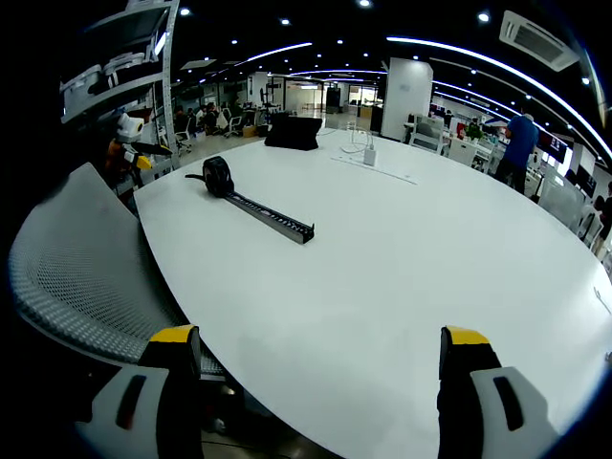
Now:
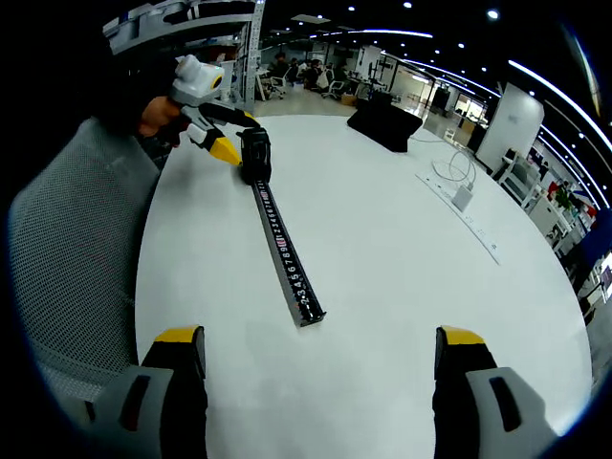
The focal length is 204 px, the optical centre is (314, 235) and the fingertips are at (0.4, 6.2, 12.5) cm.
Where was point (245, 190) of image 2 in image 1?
[219, 202]
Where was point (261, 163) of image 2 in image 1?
[225, 180]
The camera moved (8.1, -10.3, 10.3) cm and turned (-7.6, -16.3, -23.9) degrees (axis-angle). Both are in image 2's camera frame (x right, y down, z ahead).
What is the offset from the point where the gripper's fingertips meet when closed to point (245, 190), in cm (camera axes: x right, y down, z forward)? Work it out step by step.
Match in image 1: (219, 202)
Lens distortion: too large to triangulate
Estimated depth ≈ 31.5 cm
Right of the camera ≈ -11.3 cm
Down from the camera ≈ -7.3 cm
From the fingertips = (right, down, depth) - fingertips = (-11.3, -7.3, 31.5) - (0.4, 6.2, 12.5) = (-11.7, -13.5, 19.0) cm
Between the fingers? no
